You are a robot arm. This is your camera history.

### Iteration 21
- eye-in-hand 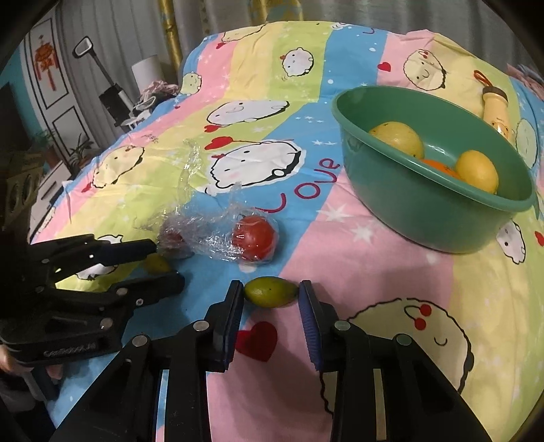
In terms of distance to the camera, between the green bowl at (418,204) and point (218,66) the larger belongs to point (218,66).

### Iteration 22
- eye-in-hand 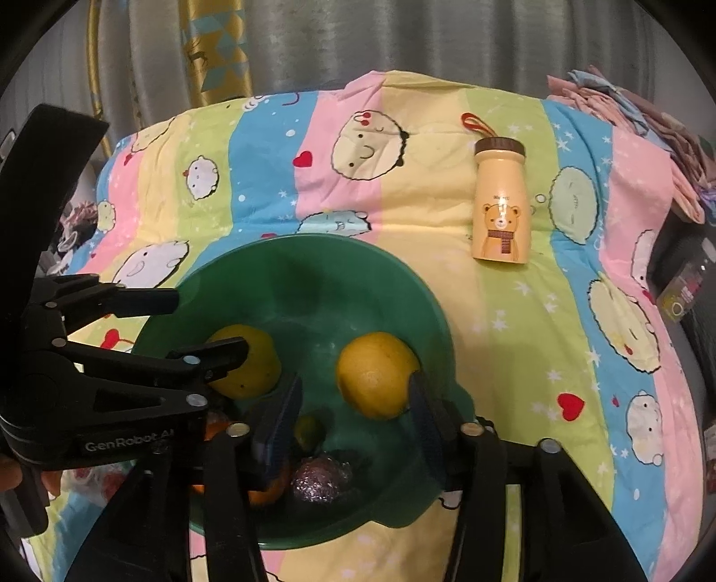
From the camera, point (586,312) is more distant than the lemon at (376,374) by 2.9 inches.
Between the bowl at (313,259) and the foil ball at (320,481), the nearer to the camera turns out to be the foil ball.
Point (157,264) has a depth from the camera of 13.5 inches.
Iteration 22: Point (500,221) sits 9.6 inches from the camera.
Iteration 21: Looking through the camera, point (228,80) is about 17.3 inches away.
